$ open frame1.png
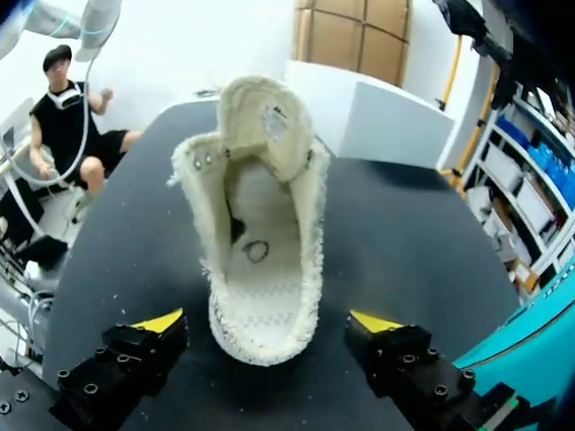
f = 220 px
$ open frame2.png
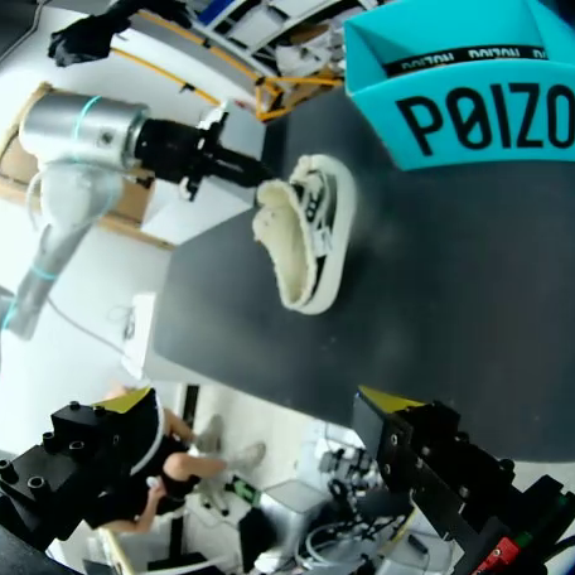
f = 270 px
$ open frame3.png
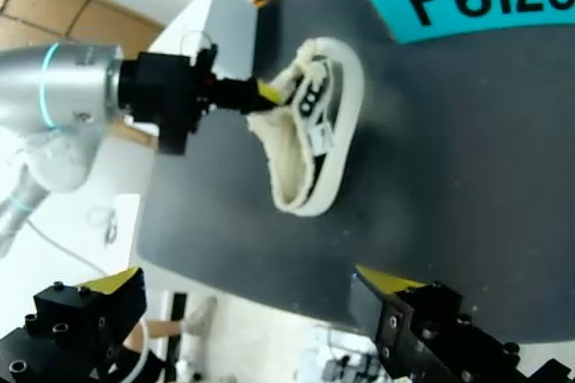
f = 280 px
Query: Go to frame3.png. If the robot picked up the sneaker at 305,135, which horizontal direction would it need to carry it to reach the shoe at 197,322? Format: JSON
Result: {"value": "left"}
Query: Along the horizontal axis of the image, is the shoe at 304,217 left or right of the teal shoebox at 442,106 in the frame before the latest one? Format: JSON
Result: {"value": "left"}
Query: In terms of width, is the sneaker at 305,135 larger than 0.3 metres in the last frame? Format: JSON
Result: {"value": false}
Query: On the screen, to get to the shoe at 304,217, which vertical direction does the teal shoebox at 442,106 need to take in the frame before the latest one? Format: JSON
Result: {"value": "down"}
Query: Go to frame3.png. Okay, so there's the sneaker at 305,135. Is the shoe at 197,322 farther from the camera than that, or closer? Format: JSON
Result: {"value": "farther"}
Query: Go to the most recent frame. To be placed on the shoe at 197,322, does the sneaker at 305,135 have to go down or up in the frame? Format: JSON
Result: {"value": "down"}
